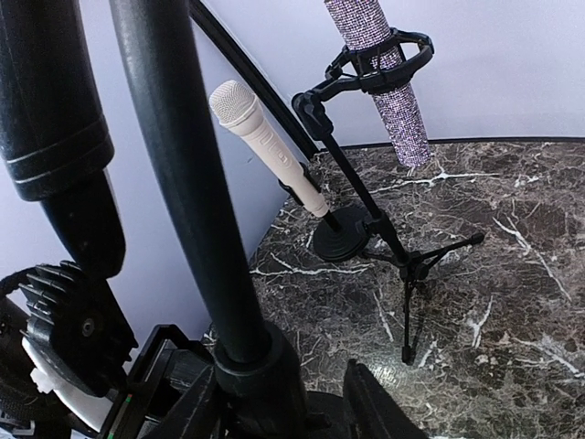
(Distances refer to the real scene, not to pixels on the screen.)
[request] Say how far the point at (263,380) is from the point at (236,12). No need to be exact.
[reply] I'd say 27 inches.
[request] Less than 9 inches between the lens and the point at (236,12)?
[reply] No
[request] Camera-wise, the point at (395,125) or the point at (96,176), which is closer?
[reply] I'd say the point at (96,176).
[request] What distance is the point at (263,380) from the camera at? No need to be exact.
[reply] Around 3 inches.
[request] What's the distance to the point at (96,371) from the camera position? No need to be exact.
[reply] 4 inches or so.
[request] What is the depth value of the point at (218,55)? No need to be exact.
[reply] Depth: 25 inches.
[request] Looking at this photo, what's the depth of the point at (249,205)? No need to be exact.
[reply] Close to 29 inches.
